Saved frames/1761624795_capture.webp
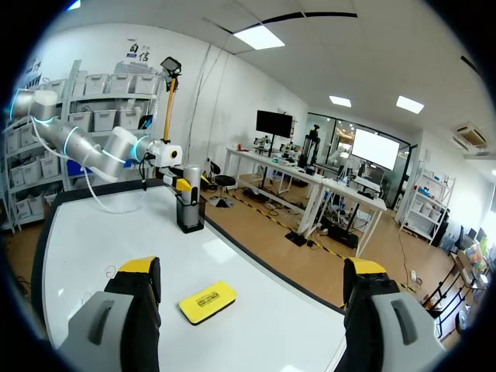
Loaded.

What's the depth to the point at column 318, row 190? 1.77 m
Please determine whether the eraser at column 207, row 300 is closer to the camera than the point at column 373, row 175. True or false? true
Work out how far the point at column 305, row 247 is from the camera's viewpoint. 1.74 m
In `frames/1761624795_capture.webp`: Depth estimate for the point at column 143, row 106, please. 1.67 m
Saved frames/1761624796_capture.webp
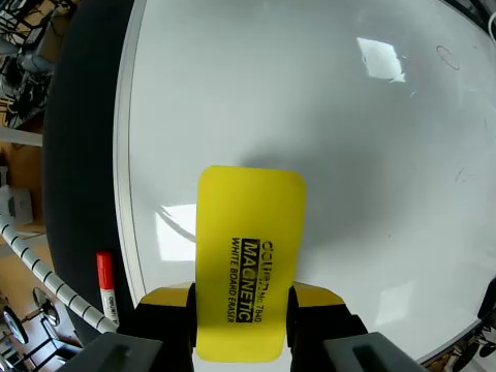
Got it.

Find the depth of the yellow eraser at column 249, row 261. 0.09 m
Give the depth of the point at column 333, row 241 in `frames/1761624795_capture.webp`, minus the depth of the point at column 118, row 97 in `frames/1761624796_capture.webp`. 1.77 m
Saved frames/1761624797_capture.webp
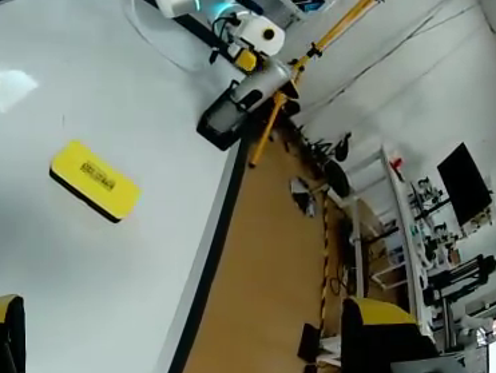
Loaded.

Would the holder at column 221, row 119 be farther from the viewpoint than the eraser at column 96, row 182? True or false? true
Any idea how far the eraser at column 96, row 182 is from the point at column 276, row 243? 1.63 m
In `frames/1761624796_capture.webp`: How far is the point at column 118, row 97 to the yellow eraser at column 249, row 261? 0.18 m
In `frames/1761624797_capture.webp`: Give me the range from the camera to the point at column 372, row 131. 2.88 m
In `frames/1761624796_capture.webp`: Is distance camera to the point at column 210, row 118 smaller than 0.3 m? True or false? true
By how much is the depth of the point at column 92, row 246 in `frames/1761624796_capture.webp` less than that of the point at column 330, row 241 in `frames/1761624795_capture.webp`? 1.75 m
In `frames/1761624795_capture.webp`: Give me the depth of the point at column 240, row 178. 3.71 m
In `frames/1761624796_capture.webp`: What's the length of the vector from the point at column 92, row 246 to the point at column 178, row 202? 0.11 m
